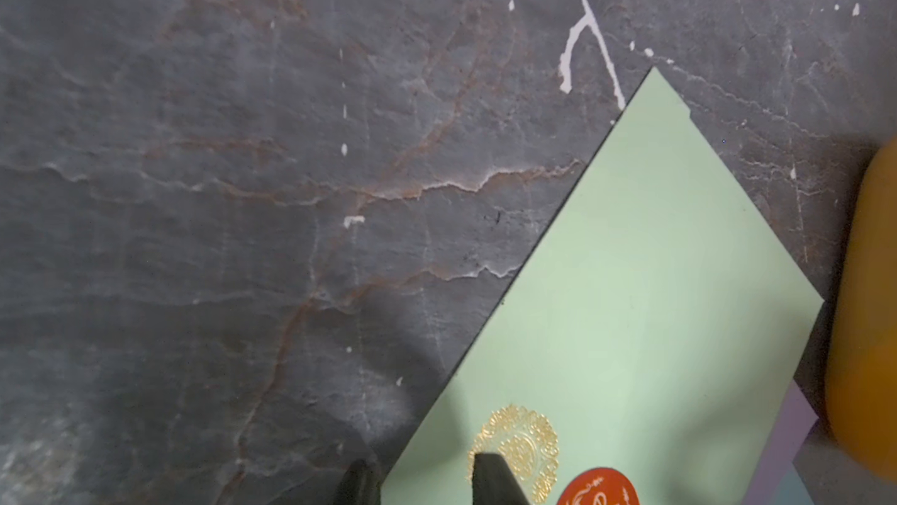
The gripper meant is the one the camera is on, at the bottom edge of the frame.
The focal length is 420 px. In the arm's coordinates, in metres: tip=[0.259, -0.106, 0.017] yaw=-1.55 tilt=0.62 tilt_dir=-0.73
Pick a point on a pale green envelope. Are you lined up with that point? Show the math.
Pale green envelope: pixel (639, 305)
Going straight down, the gripper lands at: (414, 473)
Offset right in the image: about 0.075 m
Offset up in the image: about 0.032 m
Image right, in the arm's axes = (cos(yaw), sin(yaw)) = (cos(-1.55), sin(-1.55)) = (0.021, -1.000)
Image up, in the arm's axes = (-sin(yaw), cos(yaw)) = (1.000, 0.021)
Move = offset right * image right + offset up * image up = 0.075 * (0.021, -1.000) + 0.032 * (1.000, 0.021) = (0.034, -0.074) m
Target = tip + move = (0.259, -0.106) + (0.034, -0.074) = (0.293, -0.180) m
Length of the move = sqrt(0.034^2 + (-0.074)^2) = 0.081 m
Lined up (within 0.02 m)? 0.081 >= 0.02, so no
